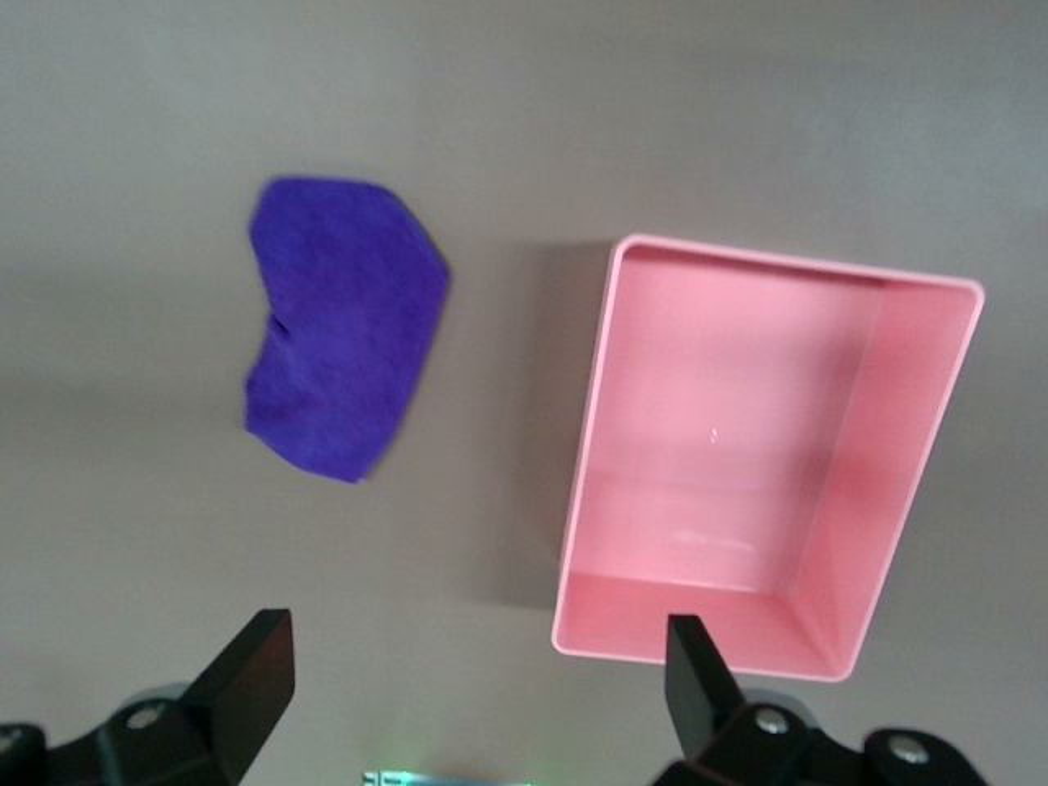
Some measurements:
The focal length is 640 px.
How far is the purple cloth at (354, 277) from the pink bin at (770, 392)?
Roughly 35 cm.
How much length does the purple cloth at (354, 277) have?
Roughly 25 cm.
I need the width of the purple cloth at (354, 277).
Roughly 14 cm.
